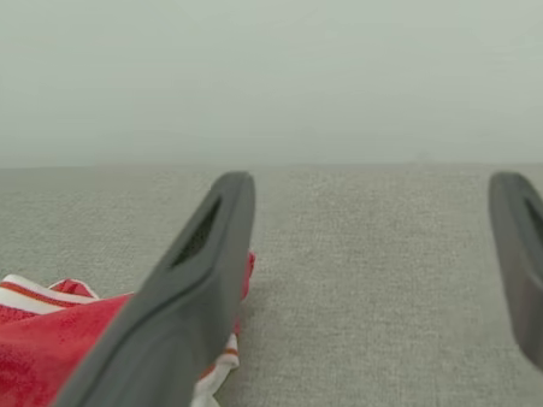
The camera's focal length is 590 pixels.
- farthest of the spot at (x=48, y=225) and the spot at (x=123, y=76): The spot at (x=123, y=76).
